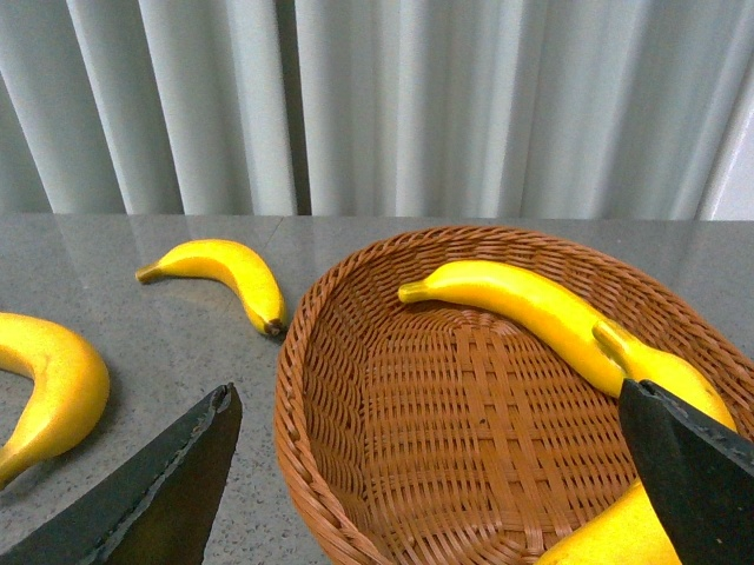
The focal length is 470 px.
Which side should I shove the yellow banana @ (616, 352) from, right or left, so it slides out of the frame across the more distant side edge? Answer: Right.
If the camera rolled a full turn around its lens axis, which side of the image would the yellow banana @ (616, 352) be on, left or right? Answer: Right.
